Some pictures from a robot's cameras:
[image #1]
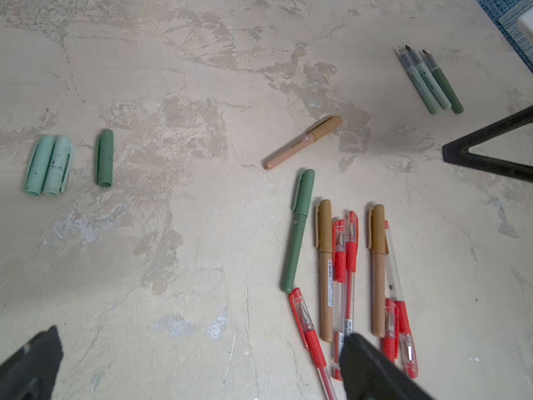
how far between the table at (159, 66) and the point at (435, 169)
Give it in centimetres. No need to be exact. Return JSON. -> {"estimate_cm": 40}
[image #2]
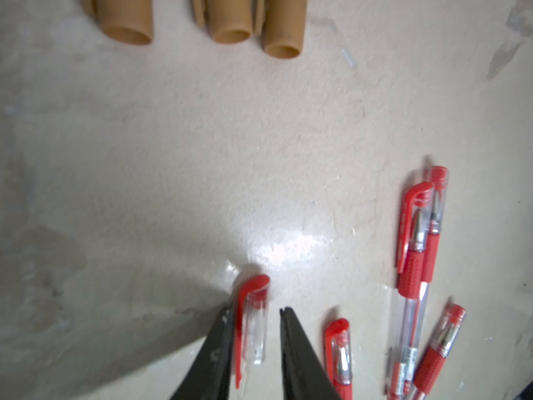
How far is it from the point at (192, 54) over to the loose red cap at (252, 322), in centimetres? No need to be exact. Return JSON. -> {"estimate_cm": 10}
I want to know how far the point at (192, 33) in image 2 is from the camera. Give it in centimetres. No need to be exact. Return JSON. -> {"estimate_cm": 7}
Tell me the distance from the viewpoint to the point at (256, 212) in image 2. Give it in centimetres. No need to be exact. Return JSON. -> {"estimate_cm": 9}
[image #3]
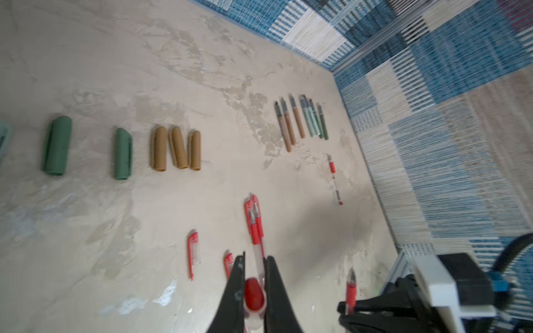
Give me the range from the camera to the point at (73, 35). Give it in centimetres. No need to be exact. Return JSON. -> {"estimate_cm": 23}
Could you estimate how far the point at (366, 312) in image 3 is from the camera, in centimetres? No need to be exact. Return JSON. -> {"estimate_cm": 23}
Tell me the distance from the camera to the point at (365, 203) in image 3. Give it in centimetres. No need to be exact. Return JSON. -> {"estimate_cm": 62}
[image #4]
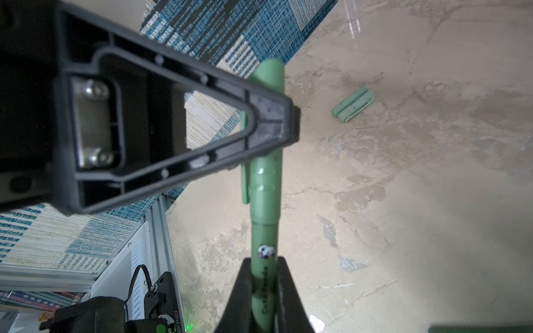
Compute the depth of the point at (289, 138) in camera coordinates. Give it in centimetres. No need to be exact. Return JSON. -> {"estimate_cm": 6}
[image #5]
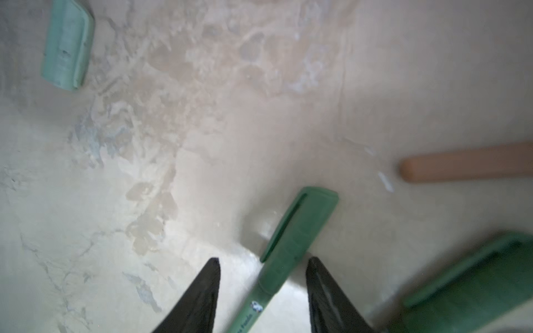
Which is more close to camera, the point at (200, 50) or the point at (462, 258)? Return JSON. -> {"estimate": "point at (462, 258)"}
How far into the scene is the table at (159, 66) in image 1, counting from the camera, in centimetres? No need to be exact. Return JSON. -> {"estimate_cm": 34}
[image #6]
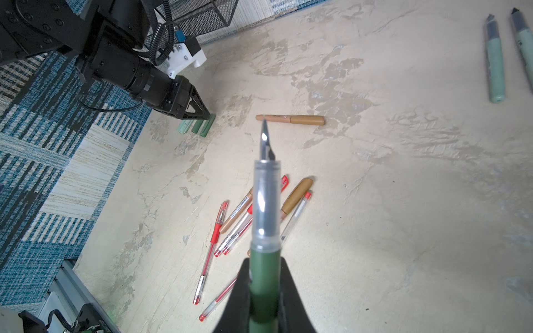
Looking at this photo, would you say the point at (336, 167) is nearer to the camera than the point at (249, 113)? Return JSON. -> {"estimate": true}
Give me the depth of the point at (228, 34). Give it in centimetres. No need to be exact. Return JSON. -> {"estimate_cm": 58}
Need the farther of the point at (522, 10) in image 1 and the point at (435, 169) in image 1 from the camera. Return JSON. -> {"estimate": "point at (522, 10) in image 1"}
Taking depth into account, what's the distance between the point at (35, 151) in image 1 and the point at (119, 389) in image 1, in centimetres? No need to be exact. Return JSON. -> {"estimate_cm": 21}
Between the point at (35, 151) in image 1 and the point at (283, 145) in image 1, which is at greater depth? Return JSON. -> {"estimate": "point at (283, 145) in image 1"}
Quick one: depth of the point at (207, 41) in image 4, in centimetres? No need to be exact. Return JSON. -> {"estimate_cm": 42}
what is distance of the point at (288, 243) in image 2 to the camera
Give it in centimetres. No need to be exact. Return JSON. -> {"estimate_cm": 10}
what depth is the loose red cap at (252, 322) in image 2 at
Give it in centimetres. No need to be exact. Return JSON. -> {"estimate_cm": 10}
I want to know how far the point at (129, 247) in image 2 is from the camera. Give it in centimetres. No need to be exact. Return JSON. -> {"estimate_cm": 8}
